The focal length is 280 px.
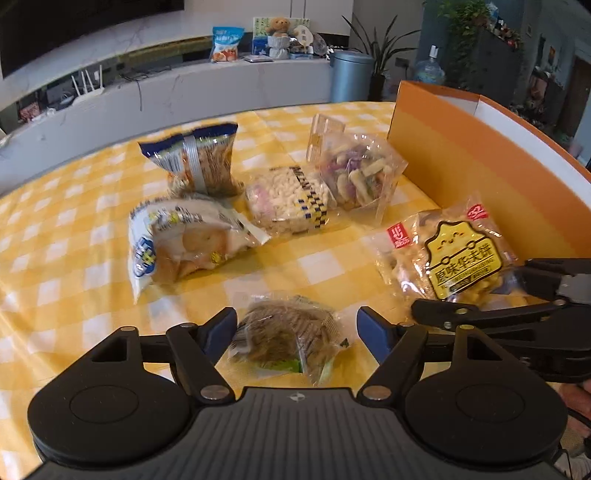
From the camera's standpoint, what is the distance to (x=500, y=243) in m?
0.157

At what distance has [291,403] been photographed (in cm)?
5.6

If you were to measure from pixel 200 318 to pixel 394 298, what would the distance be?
146 millimetres

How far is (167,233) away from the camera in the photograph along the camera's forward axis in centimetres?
17.5

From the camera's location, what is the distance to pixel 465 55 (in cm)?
175.5

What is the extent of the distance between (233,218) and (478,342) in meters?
0.188

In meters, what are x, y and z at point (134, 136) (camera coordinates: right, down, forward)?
(-0.915, -0.621, 1.261)

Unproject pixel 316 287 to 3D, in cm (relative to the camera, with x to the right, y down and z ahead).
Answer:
(1.4, 3.1, 20.7)

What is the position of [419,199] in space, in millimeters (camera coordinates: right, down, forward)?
(141, -55, 295)

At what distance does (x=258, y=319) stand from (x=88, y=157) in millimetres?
418

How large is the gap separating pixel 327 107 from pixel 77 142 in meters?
1.448

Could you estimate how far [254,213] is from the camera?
0.763ft

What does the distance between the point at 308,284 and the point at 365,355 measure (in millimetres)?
69

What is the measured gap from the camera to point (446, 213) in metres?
0.187

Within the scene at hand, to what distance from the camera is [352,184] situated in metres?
0.237

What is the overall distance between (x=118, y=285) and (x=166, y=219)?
0.080 metres

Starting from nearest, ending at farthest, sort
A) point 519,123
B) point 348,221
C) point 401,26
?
point 348,221 → point 519,123 → point 401,26

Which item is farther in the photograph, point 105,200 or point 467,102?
point 467,102

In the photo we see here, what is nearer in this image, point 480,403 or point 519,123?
point 480,403

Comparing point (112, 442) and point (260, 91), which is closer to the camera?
point (112, 442)

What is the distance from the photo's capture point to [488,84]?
1998 mm

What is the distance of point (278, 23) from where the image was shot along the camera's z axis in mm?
1299

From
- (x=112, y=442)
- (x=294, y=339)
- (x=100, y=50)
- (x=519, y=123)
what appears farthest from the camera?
(x=100, y=50)
